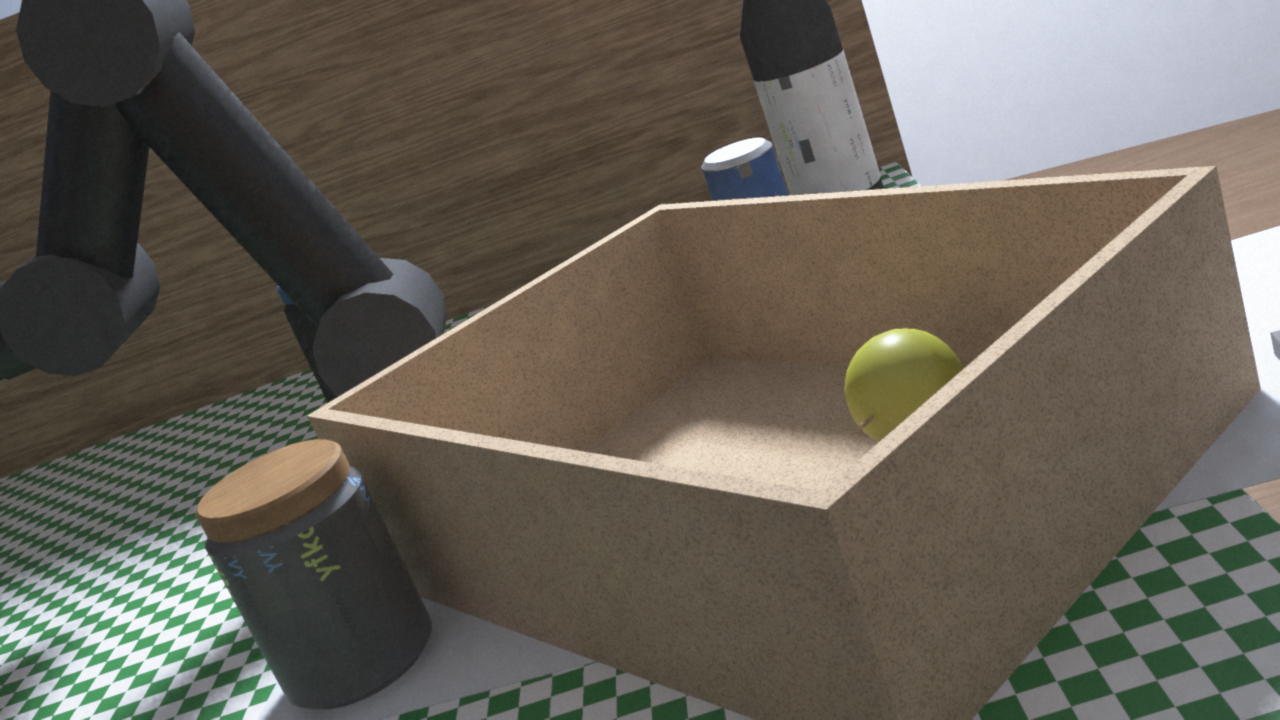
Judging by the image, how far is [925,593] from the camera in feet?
1.565

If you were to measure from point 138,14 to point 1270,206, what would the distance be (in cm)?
217.6

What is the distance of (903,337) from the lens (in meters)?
0.684

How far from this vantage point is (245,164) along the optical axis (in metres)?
0.837

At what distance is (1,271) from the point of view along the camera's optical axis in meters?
1.263

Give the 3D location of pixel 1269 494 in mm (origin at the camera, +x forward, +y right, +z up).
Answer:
(1594, 779, -166)

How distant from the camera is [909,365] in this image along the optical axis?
67.1cm

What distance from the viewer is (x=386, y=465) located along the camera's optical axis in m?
0.697

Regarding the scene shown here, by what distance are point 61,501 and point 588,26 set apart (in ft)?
2.156

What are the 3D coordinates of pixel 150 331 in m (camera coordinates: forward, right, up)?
(1.289, -0.490, 0.029)

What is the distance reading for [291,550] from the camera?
63.7 cm

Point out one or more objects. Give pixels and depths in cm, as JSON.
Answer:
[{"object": "jar", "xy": [315, 574], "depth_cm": 64.3}]

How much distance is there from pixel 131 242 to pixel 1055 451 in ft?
2.125

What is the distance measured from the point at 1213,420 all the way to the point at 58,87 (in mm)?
687

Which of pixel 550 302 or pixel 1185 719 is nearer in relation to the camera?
pixel 1185 719

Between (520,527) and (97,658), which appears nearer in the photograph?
(520,527)

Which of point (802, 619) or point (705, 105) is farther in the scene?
point (705, 105)

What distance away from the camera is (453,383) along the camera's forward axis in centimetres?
79.7
